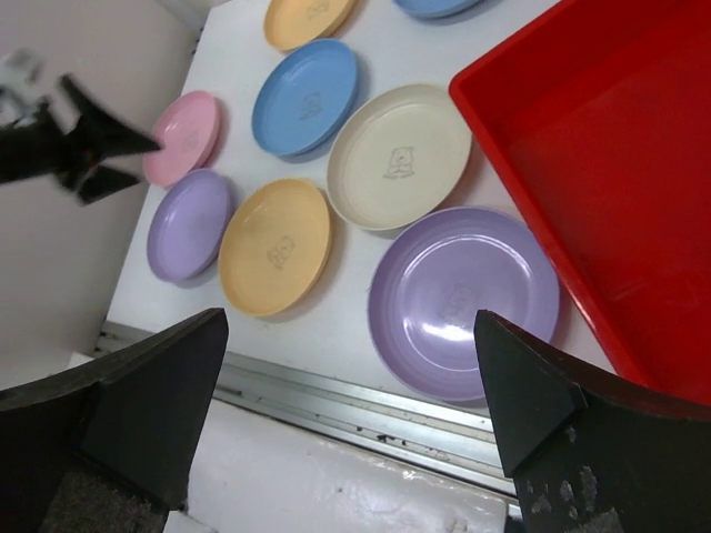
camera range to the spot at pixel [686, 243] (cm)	37
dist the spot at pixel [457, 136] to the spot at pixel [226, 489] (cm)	52
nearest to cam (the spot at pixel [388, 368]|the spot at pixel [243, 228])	spot at pixel [388, 368]
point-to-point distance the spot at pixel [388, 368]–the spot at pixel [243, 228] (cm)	33
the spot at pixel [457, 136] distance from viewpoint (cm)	52
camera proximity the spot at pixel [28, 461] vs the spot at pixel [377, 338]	spot at pixel [28, 461]
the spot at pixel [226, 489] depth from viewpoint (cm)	54
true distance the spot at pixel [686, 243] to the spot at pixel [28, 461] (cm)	44
